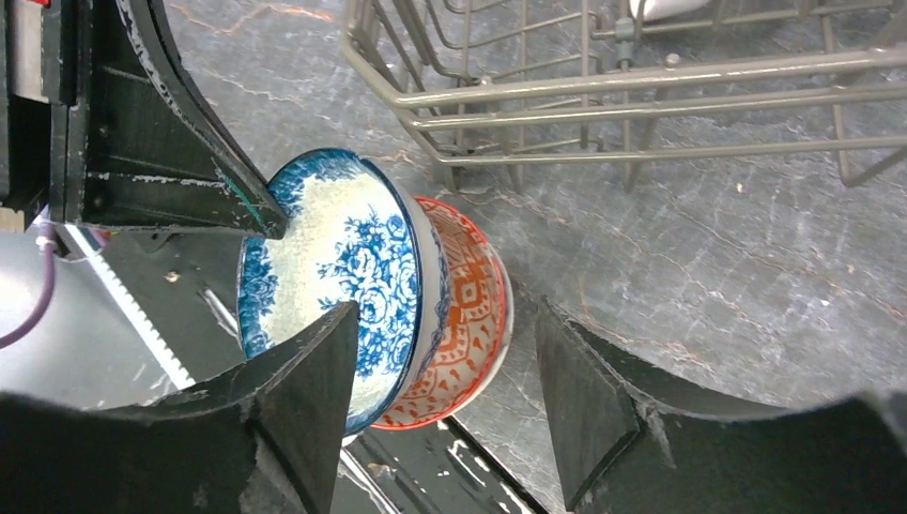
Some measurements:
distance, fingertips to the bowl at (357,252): 3.5 in
